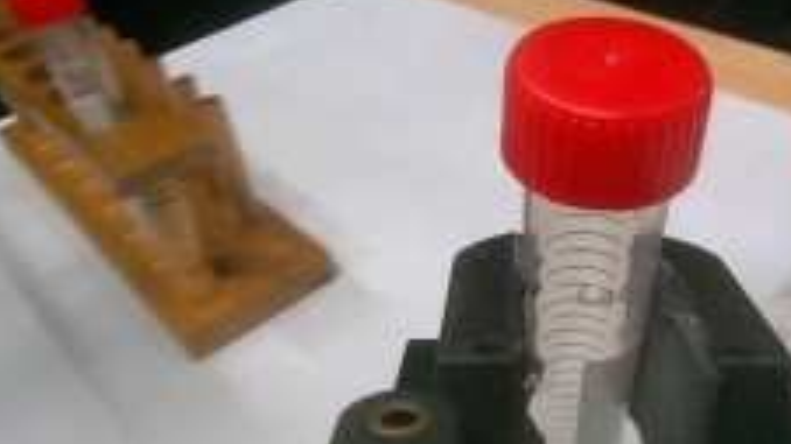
gripper aperture needed for the red cap at (607,96), in meters? Approximately 0.016 m
Camera-to-red cap at (607,96) range, in meters? Approximately 0.059 m
